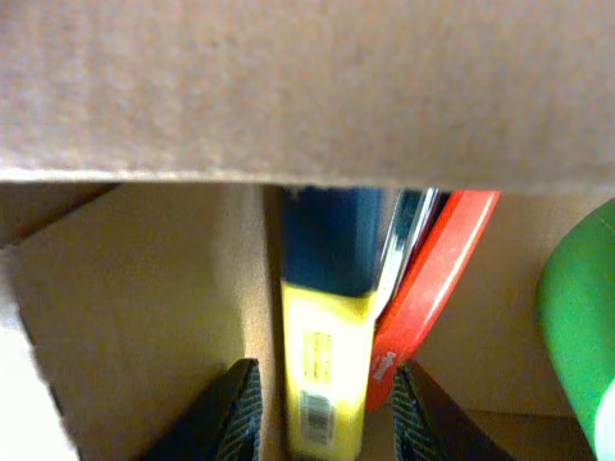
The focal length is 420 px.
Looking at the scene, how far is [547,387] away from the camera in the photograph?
16.1cm

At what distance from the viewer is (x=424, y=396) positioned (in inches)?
2.81

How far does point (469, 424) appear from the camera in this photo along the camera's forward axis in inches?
2.45

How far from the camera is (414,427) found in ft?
0.23

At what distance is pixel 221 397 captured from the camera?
73 mm

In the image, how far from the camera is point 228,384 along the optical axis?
0.258 feet
